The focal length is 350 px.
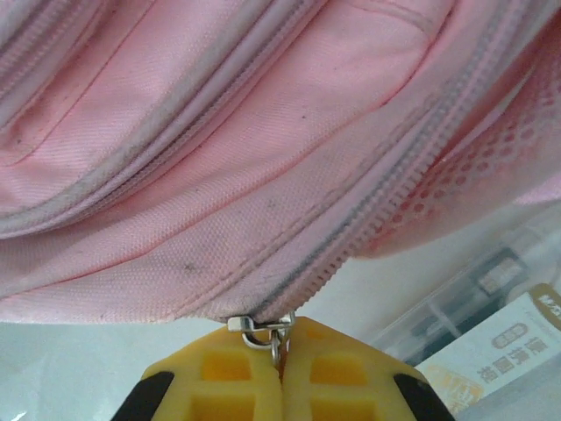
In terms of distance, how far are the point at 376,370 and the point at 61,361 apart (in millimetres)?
266

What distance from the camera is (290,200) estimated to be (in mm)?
78

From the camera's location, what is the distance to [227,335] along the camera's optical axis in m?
0.078

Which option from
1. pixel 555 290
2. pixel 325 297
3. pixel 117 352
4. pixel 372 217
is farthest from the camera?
pixel 117 352

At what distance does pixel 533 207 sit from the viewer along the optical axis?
12.7 centimetres

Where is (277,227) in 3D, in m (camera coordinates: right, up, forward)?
(0.000, -0.004, 0.077)

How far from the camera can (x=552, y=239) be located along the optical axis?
0.125 m

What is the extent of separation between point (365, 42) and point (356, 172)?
3.5 cm

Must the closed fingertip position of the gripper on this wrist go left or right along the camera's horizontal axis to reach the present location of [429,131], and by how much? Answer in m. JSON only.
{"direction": "right", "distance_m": 0.033}

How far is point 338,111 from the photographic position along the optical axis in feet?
0.274

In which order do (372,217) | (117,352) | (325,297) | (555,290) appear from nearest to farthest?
(372,217), (555,290), (325,297), (117,352)

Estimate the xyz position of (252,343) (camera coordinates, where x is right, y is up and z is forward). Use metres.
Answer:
(-0.006, -0.029, 0.074)

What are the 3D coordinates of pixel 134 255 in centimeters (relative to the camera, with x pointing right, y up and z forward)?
(-3.6, -1.1, 8.6)

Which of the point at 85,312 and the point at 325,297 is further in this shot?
the point at 325,297

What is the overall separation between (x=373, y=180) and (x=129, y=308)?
0.210 ft

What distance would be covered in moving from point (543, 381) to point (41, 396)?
320 millimetres

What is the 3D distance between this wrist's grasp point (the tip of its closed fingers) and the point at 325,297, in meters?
0.074

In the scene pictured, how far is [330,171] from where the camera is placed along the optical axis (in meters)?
0.078

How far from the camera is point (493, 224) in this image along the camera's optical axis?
0.133m

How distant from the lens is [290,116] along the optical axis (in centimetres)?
8.7

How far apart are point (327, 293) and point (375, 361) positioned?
0.320 feet

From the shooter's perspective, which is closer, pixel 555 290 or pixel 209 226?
pixel 209 226

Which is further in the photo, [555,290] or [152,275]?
[555,290]

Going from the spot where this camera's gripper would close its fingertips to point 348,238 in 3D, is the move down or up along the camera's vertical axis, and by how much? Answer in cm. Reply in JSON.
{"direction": "up", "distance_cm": 2.8}

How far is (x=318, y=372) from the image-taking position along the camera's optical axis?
70 mm

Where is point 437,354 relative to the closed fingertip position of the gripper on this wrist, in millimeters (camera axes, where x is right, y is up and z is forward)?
(65, -27, 49)
